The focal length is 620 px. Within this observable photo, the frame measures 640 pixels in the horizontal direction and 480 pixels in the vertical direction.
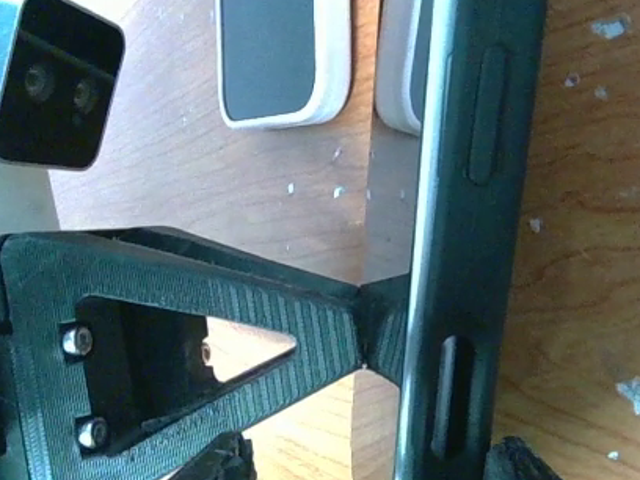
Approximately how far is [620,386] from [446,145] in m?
0.069

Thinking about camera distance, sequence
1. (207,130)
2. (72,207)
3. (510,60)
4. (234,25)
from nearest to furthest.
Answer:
1. (510,60)
2. (234,25)
3. (207,130)
4. (72,207)

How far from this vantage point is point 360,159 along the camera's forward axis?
0.184 m

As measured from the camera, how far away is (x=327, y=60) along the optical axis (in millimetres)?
175

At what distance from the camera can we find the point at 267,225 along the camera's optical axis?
23.7cm

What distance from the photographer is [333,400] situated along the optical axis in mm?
206

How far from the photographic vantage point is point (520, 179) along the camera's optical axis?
0.082 m

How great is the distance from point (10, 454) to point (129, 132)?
0.884ft

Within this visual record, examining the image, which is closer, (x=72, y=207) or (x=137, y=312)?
(x=137, y=312)

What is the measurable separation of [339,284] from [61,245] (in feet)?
0.226

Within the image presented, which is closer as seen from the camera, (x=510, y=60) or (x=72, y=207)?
(x=510, y=60)

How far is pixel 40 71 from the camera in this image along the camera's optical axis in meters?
0.152

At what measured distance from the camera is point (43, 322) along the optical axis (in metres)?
0.137

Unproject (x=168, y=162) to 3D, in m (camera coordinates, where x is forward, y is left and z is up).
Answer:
(0.326, 0.078, 0.040)

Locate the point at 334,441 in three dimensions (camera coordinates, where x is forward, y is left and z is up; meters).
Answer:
(0.207, -0.005, -0.068)

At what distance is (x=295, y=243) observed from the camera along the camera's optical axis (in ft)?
0.723

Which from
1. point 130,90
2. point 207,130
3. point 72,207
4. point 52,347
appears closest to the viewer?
point 52,347

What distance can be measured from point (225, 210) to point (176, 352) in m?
0.108

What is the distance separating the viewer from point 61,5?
15.1 centimetres

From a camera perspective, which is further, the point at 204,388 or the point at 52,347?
the point at 204,388

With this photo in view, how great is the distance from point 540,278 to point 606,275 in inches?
0.63

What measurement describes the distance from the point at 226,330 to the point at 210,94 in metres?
0.103

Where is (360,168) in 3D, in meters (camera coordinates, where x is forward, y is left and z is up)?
(0.184, -0.012, 0.021)
